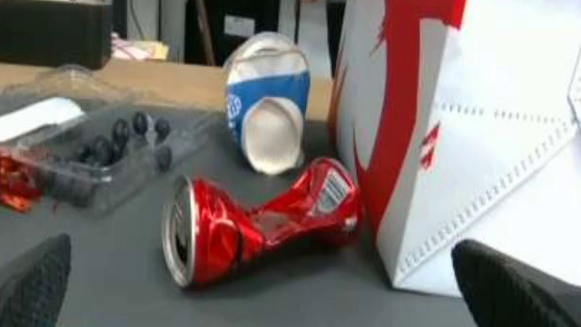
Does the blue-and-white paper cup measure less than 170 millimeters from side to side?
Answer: yes
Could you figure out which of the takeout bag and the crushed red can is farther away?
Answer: the crushed red can
